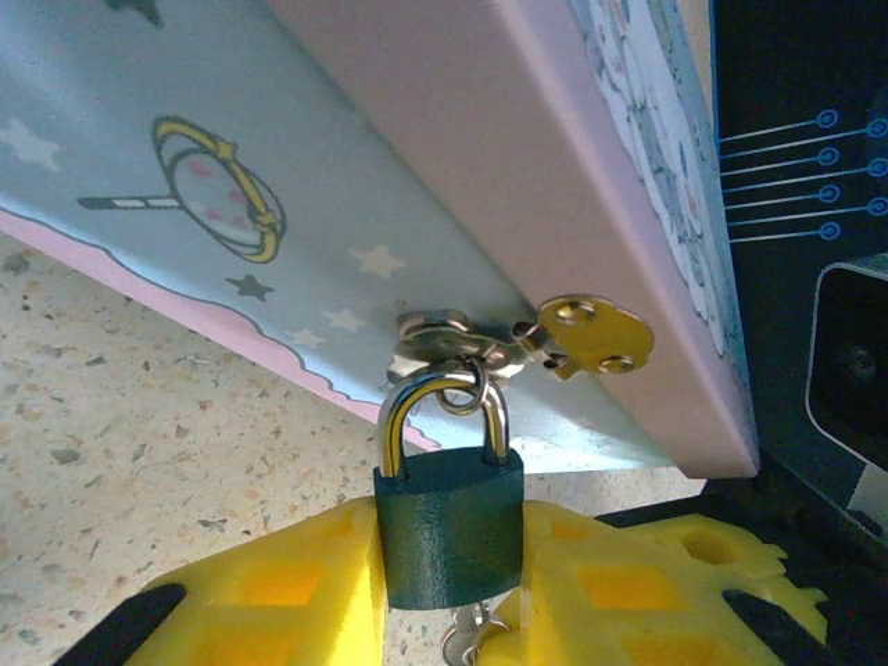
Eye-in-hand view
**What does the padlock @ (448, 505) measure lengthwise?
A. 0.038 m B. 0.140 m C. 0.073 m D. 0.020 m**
A

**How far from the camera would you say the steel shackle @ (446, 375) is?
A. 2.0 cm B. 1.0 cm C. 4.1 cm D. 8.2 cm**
D

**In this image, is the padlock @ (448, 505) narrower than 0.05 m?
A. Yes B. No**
A

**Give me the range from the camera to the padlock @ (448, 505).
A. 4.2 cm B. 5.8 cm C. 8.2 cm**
C

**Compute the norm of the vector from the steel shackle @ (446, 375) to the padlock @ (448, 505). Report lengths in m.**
0.020 m

